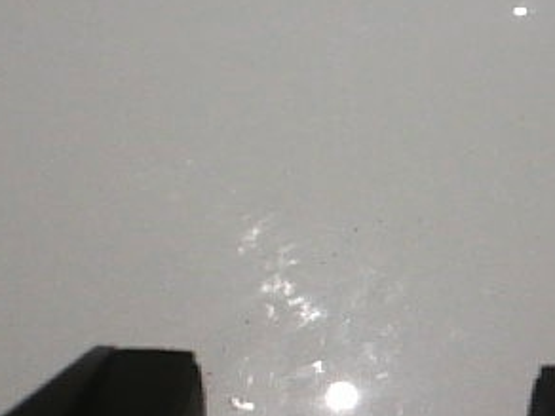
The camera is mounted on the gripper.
The actual distance between the point at <143, 59> and the point at <75, 187> is close to 10 cm.
The estimated distance from the point at <71, 101> to the point at <78, 128> is 2 cm.
When the point at <71, 101> and the point at <210, 369> are compared by camera distance, the farther is the point at <71, 101>.
From the lens, the point at <143, 59> is about 54 cm away.
Relative to the camera, the point at <75, 187> is deeper than the point at <521, 295> by 8 cm.
